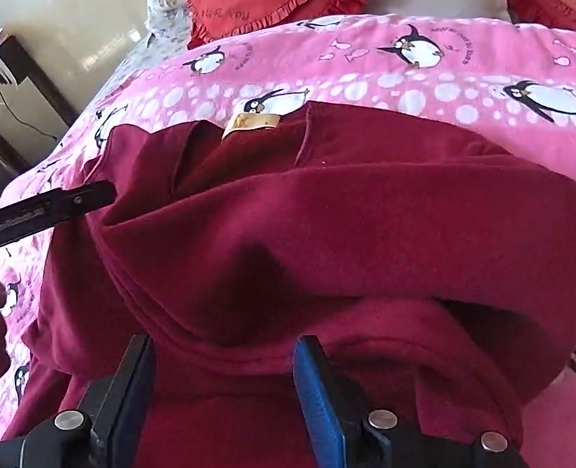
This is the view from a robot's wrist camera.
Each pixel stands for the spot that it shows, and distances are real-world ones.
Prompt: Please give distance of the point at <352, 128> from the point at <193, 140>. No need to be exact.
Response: ~0.12 m

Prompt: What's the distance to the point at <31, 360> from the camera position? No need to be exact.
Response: ~0.27 m

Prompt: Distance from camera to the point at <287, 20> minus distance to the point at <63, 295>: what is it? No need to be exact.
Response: ~0.30 m

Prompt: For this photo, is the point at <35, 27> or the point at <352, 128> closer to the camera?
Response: The point at <352, 128>

